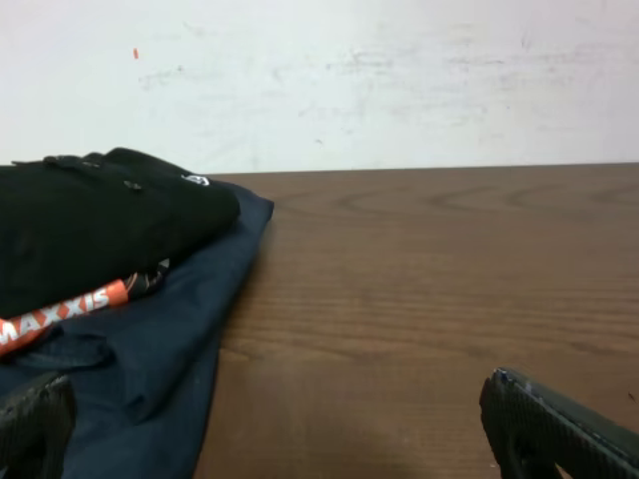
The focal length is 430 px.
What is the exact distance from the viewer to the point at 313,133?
23.03 inches

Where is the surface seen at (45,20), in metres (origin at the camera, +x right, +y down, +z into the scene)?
(-0.335, -0.269, 0.497)

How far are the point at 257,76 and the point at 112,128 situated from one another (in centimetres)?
21.4

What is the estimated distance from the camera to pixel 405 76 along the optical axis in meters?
0.554

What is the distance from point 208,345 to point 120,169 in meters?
0.135

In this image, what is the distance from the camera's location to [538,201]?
0.534m

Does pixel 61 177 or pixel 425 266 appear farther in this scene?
pixel 425 266

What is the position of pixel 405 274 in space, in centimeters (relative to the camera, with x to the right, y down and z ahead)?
(7.8, 3.2, 40.6)

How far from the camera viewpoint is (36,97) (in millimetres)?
543

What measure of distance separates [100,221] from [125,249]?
0.023 metres

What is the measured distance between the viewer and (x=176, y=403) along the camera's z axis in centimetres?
24.4

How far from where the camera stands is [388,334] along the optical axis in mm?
340

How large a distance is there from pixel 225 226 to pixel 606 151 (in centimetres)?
55.3

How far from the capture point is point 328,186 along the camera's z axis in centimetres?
56.5

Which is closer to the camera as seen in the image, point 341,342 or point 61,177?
point 61,177

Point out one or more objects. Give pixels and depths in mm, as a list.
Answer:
- navy garment [157, 346]: 236 mm

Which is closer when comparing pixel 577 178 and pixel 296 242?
pixel 296 242

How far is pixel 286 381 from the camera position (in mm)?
299
